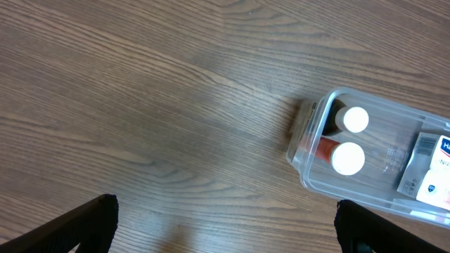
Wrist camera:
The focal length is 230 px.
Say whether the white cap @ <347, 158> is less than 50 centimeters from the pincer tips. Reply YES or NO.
YES
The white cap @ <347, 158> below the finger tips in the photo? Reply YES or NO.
NO
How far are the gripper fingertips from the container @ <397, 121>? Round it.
About 41 centimeters
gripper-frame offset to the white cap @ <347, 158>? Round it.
Right 12 centimeters, down 6 centimeters and forward 12 centimeters
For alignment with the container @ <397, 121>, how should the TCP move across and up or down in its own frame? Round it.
Right 29 centimeters and down 9 centimeters
